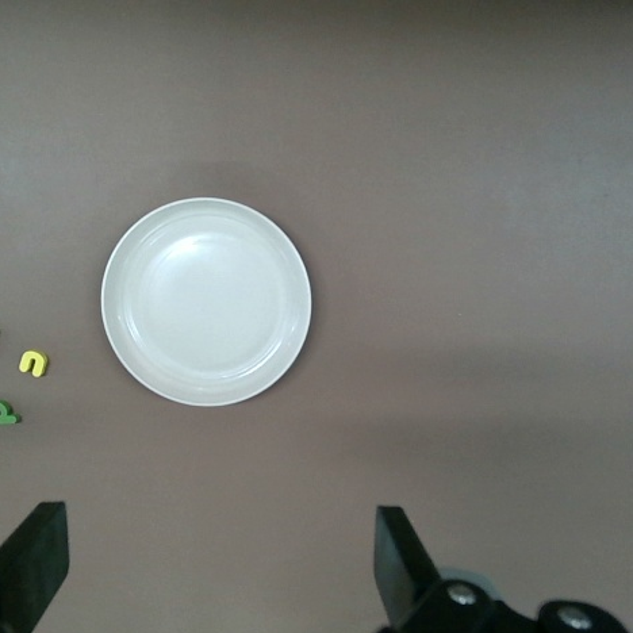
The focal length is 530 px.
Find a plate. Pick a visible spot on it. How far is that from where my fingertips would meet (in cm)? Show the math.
Where the fingertips would meet: pixel (226, 517), depth ≈ 16.4 cm
Plate: pixel (207, 290), depth ≈ 51.3 cm
Ahead = object depth − fingertip depth = 51.3 − 16.4 = 34.9 cm
Right of the fingertips ≈ -4.1 cm
Down from the fingertips ≈ -9.6 cm
Straight-line distance = √(ahead² + right² + down²) = √(34.9² + (-4.1)² + (-9.6)²) = 36.4 cm
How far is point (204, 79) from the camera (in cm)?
48.9
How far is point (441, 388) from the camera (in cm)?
52.4
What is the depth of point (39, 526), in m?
0.132
